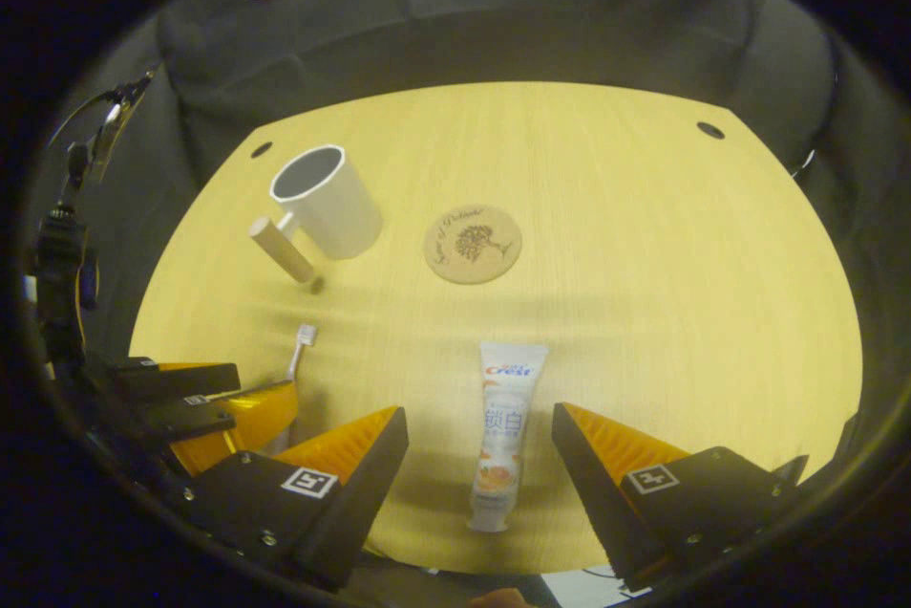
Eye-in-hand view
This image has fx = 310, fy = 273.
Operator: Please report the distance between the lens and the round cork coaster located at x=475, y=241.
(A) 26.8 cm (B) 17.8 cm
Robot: (A) 26.8 cm
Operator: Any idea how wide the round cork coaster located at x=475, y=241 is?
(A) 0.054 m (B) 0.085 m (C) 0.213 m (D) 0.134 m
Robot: (B) 0.085 m
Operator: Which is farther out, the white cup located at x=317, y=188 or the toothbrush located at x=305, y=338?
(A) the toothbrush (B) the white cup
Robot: (A) the toothbrush
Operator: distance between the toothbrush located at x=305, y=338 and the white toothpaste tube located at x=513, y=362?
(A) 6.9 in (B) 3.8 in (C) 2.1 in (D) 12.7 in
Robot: (A) 6.9 in
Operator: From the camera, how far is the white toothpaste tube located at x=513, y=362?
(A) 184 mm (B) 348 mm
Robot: (A) 184 mm
